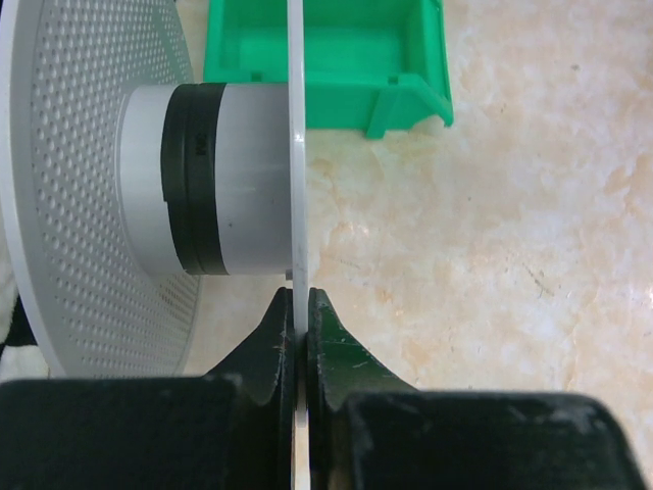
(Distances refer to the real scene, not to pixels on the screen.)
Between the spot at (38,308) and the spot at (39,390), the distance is 9.5cm.
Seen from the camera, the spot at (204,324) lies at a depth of 32.1cm.
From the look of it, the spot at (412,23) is 36.6cm from the camera.
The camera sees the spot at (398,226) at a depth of 34.8cm.
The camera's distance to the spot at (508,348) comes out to 32.8cm.
